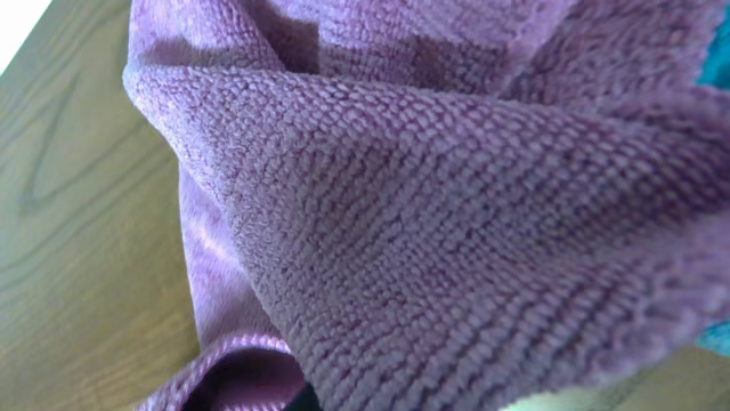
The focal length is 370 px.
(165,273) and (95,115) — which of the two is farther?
(95,115)

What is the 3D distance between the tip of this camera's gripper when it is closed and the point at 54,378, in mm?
265

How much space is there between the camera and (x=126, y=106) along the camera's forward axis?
0.682 feet

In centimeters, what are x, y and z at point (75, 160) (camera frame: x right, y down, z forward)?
(-18.0, -2.7, 23.1)

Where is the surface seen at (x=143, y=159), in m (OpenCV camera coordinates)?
(-0.120, -0.024, 0.202)

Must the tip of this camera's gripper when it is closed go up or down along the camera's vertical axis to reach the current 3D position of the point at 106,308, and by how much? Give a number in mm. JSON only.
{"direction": "down", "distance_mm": 27}

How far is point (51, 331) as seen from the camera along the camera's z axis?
0.802ft

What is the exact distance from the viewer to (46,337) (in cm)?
24.8

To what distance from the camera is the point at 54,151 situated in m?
0.241

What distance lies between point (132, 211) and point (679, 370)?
0.243 m

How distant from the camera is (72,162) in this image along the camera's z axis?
23.2cm

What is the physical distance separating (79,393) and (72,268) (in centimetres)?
7.8

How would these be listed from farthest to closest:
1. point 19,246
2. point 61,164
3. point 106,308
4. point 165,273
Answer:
point 19,246 → point 61,164 → point 106,308 → point 165,273

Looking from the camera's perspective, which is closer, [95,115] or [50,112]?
[95,115]

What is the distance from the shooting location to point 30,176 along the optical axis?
0.255 m

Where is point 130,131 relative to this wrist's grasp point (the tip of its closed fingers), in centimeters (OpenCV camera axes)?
(-12.9, -7.5, 11.1)

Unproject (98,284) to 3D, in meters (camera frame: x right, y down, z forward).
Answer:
(-0.158, 0.049, 0.221)

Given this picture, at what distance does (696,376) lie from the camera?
0.100m

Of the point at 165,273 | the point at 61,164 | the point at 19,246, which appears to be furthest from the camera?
the point at 19,246

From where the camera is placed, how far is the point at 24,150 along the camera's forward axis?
25.9 cm

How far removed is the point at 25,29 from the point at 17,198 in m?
0.119

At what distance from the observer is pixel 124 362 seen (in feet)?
0.690

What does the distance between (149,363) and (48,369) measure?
10.8 centimetres

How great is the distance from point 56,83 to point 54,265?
0.391 ft

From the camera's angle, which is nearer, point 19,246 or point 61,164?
point 61,164

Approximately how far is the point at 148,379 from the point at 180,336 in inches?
1.52
